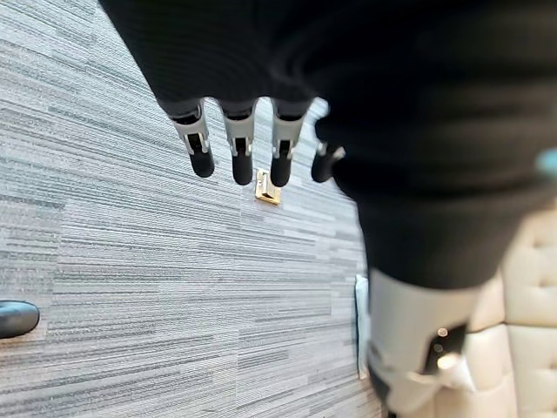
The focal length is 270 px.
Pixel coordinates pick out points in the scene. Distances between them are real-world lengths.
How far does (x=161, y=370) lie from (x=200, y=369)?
0.329ft

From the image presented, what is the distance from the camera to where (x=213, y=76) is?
7.5 centimetres

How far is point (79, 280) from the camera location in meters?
0.548

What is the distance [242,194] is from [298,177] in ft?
0.863

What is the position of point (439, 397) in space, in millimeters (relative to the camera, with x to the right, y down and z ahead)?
(645, 723, 1146)

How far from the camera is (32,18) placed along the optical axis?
1.783 ft

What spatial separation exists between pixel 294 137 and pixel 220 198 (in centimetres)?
66.5

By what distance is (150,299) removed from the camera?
2.086ft

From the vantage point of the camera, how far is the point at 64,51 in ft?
1.883

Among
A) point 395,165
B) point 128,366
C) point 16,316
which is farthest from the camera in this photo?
point 128,366

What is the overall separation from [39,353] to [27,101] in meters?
0.485

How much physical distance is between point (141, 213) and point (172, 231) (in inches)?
3.20

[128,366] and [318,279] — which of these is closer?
[128,366]

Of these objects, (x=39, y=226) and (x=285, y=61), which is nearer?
(x=285, y=61)

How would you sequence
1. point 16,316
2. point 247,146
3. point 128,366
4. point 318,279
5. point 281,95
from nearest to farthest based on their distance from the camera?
point 281,95 < point 247,146 < point 16,316 < point 128,366 < point 318,279

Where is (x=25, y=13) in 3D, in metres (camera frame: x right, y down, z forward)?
(-0.526, -0.429, 0.538)

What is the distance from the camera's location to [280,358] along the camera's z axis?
87.4 cm

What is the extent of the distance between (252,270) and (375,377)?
777mm

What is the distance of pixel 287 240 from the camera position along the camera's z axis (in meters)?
0.944

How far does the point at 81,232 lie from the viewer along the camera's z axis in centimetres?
56.3

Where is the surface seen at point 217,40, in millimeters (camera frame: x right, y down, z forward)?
(-15, -41, 61)

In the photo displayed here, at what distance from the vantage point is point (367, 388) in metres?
1.183

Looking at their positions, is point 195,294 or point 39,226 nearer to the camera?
point 39,226
